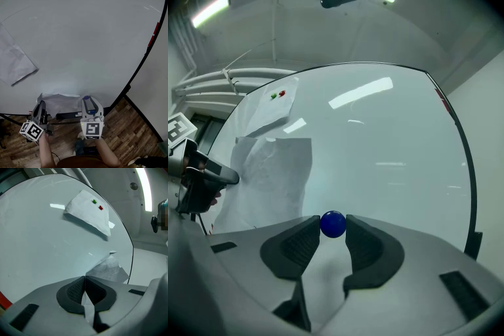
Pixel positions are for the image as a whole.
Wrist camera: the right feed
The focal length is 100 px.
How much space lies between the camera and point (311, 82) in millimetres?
293

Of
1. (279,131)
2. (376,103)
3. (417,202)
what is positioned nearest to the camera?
(417,202)

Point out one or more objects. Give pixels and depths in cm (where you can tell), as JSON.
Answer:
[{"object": "round blue magnet", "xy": [333, 224], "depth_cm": 10.3}, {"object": "sheet", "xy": [273, 178]}]

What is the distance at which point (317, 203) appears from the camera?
14.8cm

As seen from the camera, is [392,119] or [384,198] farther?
[392,119]

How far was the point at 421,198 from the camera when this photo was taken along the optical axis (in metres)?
0.120

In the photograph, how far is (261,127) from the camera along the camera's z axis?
0.837 ft

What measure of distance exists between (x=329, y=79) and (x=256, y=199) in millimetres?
419

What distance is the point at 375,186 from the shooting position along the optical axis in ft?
0.458

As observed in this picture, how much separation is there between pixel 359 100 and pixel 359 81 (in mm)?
112

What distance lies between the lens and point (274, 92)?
1.109 feet

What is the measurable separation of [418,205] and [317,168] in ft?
0.558

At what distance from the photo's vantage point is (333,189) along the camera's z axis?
150mm

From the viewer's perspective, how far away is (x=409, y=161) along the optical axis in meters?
0.141

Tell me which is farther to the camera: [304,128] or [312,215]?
[304,128]

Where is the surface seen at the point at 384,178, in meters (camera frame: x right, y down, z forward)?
(0.074, 0.017, 0.141)

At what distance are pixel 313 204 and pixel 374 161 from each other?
117 mm

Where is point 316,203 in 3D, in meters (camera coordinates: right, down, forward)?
(-0.031, 0.055, 0.148)
